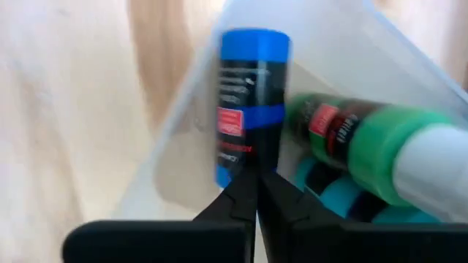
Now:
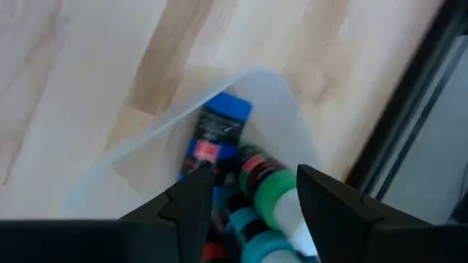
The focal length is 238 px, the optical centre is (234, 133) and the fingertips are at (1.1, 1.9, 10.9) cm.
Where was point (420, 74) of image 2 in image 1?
out of view
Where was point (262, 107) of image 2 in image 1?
[303, 37]
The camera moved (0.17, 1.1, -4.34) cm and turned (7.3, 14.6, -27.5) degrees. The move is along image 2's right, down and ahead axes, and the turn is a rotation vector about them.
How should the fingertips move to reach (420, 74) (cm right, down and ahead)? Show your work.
Same point in image 1: out of view, so can't triangulate
Depth ≈ 22.9 cm
Right of the camera ≈ 18.1 cm
Down from the camera ≈ -5.8 cm
From the fingertips = (right, down, depth) - fingertips = (18.1, -5.8, 22.9) - (1.1, 1.9, 10.9) = (17.0, -7.7, 12.0) cm
Would the fingertips close on that exact spot? no
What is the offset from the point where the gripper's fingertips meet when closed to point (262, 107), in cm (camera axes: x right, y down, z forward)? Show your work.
Same point in image 1: (303, 37)
Lens distortion: small
Without the rotation = (303, 37) rotated by (-7.3, -14.6, 27.5) degrees = (267, 99)
Shift in y = 99 - 107 = -8 px, too small to triangulate
Depth ≈ 19.4 cm
Right of the camera = (x - centre x) * depth / focal length = (262 - 234) * 19.4 / 238 = 2.3 cm
Down from the camera = (y - centre y) * depth / focal length = (107 - 133) * 19.4 / 238 = -2.1 cm
From the fingertips = (right, down, depth) - fingertips = (2.3, -2.1, 19.4) - (1.1, 1.9, 10.9) = (1.2, -4.0, 8.5) cm
Would the fingertips close on that exact spot? no
